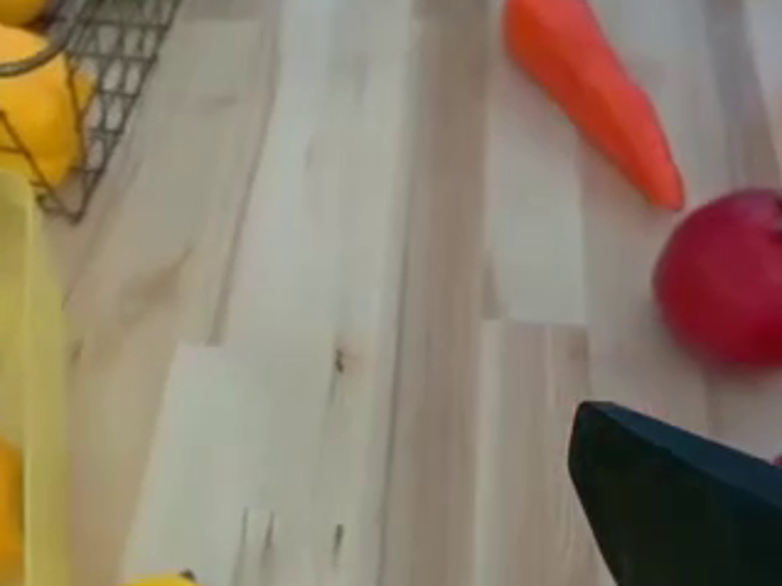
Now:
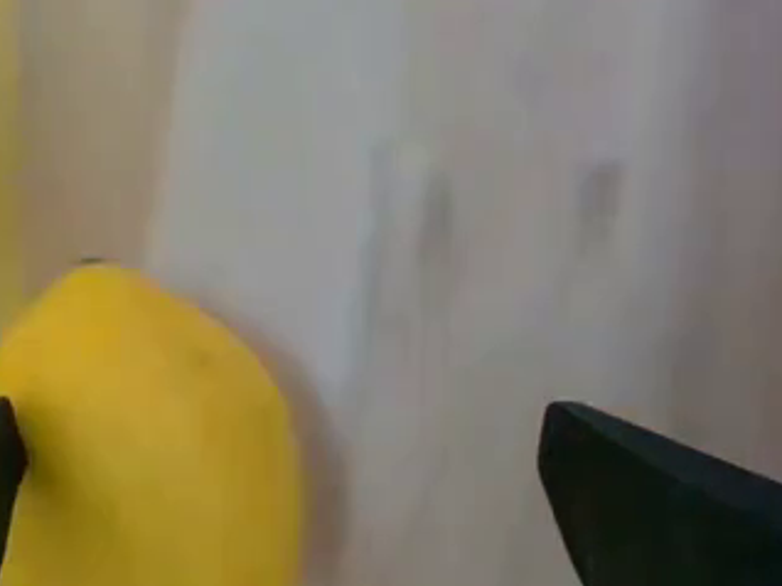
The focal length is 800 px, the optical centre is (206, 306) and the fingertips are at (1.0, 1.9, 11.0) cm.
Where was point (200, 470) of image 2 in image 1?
out of view
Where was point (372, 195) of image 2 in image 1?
[237, 531]
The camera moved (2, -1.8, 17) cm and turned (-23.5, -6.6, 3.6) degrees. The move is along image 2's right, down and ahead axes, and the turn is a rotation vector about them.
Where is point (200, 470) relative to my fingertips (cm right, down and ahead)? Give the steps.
In image 1: out of view, so can't triangulate
Depth by eye ≈ 10.9 cm
Right of the camera = (x − centre x) × depth / focal length = (200 − 206) × 10.9 / 800 = -0.1 cm
Down from the camera = (y − centre y) × depth / focal length = (470 − 306) × 10.9 / 800 = 2.2 cm
From the fingertips = (right, down, depth) − fingertips = (-0.1, 2.2, 10.9) − (1.0, 1.9, 11.0) = (-1.1, 0.3, -0.1) cm
Would closing now pinch that exact spot? yes
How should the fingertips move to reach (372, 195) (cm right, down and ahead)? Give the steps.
In image 1: (237, 531)
Lens distortion: small
Corrected for the turn = (237, 531) rotated by (23.5, 6.6, -3.6) degrees = (333, 192)
Disparity in x = 333 − 372 = -39 px
Pixels from centre = 333 − 206 = 127 px
Depth = (focal length × move right − pixels from centre × move ahead) / disparity = (800 × 2 − 127 × 17) / (-39) = (1600 − 2159) / (-39) = -559 / (-39) = 14.3 cm
Right of the camera = (x − centre x) × depth / focal length = (372 − 206) × 14.3 / 800 = 3.0 cm
Down from the camera = (y − centre y) × depth / focal length = (195 − 306) × 14.3 / 800 = -2.0 cm
From the fingertips = (right, down, depth) − fingertips = (3.0, -2.0, 14.3) − (1.0, 1.9, 11.0) = (2.0, -3.9, 3.3) cm
Would closing now pinch that exact spot? no
